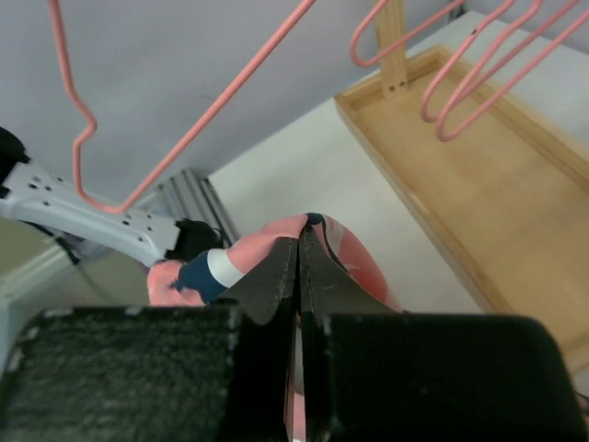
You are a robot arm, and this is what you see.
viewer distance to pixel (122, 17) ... 0.535 meters
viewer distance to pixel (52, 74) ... 0.550 meters
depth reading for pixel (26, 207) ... 0.395 meters
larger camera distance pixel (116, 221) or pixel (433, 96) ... pixel (433, 96)
